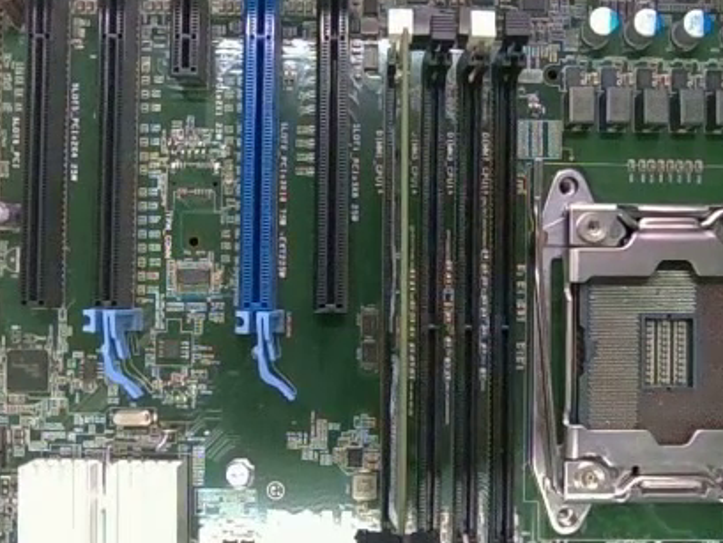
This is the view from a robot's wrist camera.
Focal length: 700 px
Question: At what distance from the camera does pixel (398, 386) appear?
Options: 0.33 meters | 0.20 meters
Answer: 0.20 meters

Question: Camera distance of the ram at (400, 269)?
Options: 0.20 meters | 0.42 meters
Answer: 0.20 meters

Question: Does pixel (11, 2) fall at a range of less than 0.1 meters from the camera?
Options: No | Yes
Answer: No

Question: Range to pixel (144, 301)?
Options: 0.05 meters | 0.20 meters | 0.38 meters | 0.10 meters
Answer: 0.20 meters

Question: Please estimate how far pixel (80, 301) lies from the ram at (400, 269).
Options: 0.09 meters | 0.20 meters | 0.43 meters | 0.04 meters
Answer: 0.09 meters

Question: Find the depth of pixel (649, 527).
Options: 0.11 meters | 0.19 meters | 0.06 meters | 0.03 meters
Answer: 0.19 meters

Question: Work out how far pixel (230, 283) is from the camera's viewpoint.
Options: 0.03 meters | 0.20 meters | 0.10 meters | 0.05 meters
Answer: 0.20 meters

